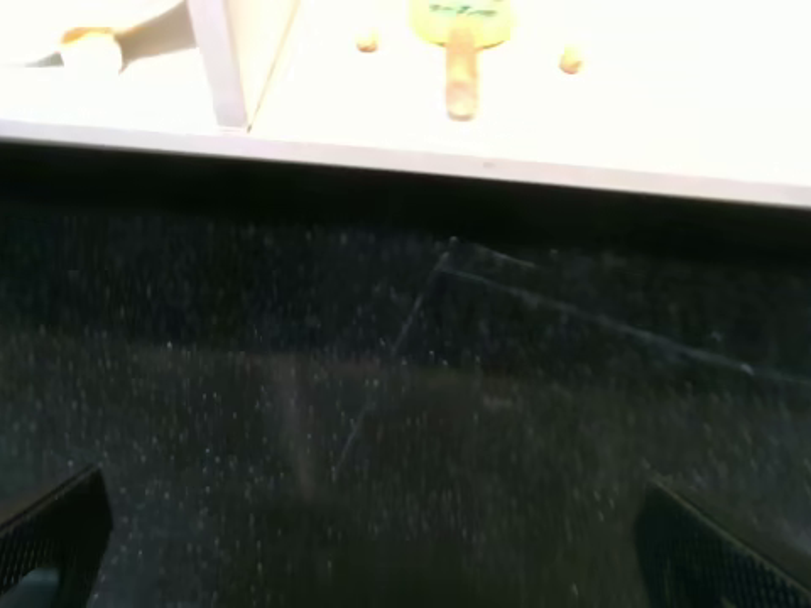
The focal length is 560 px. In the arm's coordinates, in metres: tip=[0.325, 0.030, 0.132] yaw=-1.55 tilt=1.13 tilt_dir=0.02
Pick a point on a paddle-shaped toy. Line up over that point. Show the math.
Paddle-shaped toy: pixel (462, 61)
Going straight down, the gripper lands at: (373, 595)
Offset right in the picture ≈ 0.031 m
Offset up in the picture ≈ 0.173 m
Picture right, in the arm's axes = (cos(yaw), sin(yaw)) = (cos(-1.55), sin(-1.55)) = (0.021, -1.000)
Picture up, in the arm's axes = (-sin(yaw), cos(yaw)) = (1.000, 0.021)
Move = offset right · picture right + offset up · picture up = 0.031 · (0.021, -1.000) + 0.173 · (1.000, 0.021) = (0.174, -0.027) m
Goal = tip + move = (0.325, 0.030) + (0.174, -0.027) = (0.499, 0.003) m
Distance to move = √(0.174² + (-0.027)²) = 0.176 m
Lined up before the move (within 0.02 m)? 0.176 ≥ 0.02, so no
